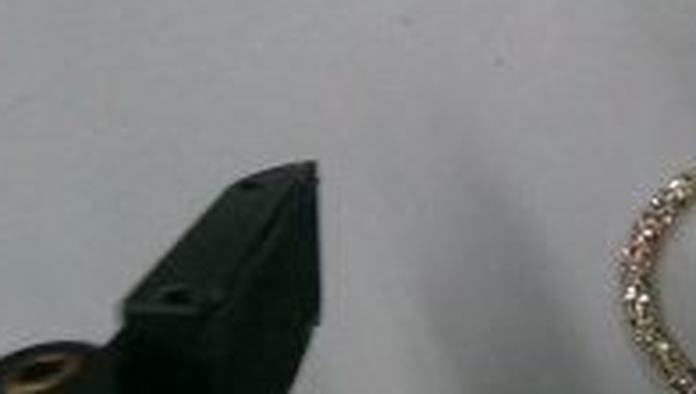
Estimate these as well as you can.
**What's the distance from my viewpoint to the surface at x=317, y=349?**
Roughly 5.6 inches

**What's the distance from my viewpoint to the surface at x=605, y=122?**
Roughly 5.4 inches

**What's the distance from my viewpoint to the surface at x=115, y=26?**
Roughly 7.2 inches

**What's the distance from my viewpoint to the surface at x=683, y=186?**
Roughly 5.0 inches

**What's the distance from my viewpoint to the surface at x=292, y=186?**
Roughly 3.7 inches

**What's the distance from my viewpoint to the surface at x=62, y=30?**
Roughly 7.3 inches

